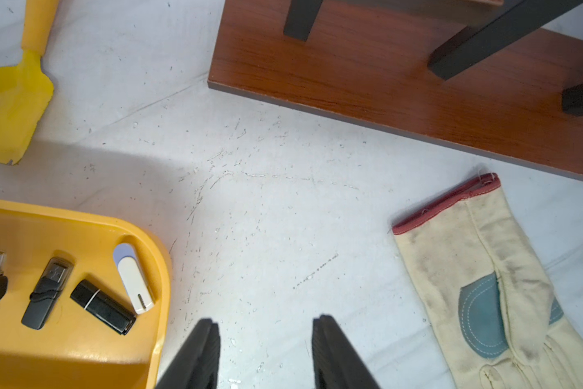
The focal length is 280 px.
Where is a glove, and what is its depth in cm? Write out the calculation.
Location: (493, 297)
Edge pixels: (442, 351), (553, 289)
Size in pixels = √((553 − 442)² + (351 − 289)²) = 127 px
Real size ≈ 12.8 cm
Distance = focal length × real size / size in pixels = 280 × 12.8 / 127 = 28.2 cm
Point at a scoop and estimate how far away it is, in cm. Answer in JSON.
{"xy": [4, 105], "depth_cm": 25.5}
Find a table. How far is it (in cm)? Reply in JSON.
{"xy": [280, 211], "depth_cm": 27.6}
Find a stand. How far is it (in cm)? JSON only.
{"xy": [429, 97], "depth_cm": 28.7}
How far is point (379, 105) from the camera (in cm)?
28.1
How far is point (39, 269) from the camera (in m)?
0.24
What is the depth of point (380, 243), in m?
0.28
